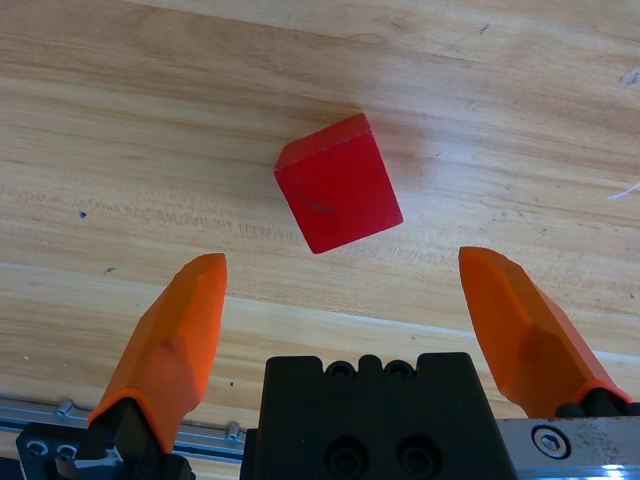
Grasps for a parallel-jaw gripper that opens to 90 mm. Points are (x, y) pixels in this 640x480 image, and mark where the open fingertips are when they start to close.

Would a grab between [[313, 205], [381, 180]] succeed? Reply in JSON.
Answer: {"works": false, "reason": "too_narrow"}

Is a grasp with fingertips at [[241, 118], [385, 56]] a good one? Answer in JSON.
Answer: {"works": false, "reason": "misses"}

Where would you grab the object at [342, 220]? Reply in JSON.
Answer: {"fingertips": [[277, 199], [406, 147]]}

